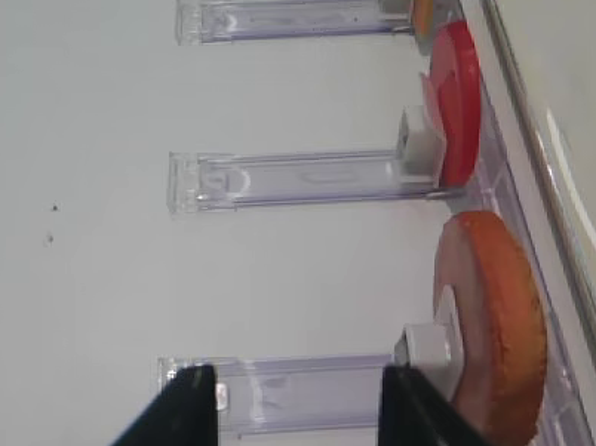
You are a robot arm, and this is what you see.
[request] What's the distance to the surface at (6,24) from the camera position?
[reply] 507 mm
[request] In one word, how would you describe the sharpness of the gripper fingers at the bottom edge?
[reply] Blurry
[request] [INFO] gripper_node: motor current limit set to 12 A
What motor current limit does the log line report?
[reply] 12 A
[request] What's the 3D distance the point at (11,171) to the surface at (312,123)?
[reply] 181 mm
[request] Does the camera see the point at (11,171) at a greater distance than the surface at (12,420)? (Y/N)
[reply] Y
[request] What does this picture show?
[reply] Dark gripper fingers reach in over a white surface with clear plastic strips, where rounded red and orange-brown pieces stand against white blocks at the right.
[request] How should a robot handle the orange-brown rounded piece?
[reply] Grip it gently by its sides and lift it clear without bumping the clear plastic.
